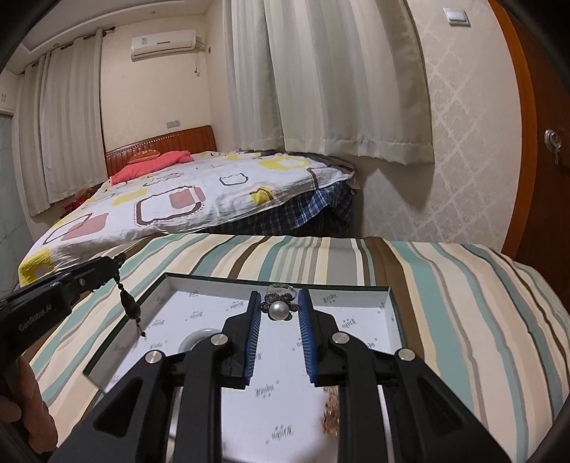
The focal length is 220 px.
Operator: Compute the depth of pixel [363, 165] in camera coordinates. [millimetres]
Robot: 869
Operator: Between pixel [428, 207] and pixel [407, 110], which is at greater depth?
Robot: pixel [428, 207]
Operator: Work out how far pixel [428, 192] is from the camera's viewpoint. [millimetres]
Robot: 653
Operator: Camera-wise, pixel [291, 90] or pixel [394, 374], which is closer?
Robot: pixel [394, 374]
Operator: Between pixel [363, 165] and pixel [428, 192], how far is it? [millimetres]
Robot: 319
